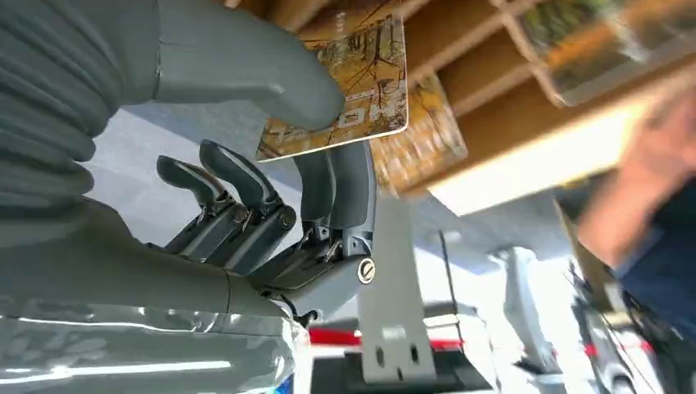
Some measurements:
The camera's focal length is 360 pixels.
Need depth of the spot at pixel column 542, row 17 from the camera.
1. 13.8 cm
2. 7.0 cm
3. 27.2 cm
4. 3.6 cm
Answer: 1. 13.8 cm
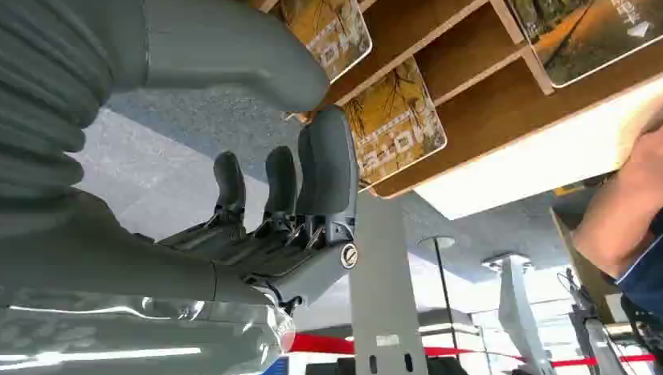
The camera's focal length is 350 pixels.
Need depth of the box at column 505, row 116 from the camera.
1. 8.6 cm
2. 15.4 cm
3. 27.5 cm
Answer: 2. 15.4 cm
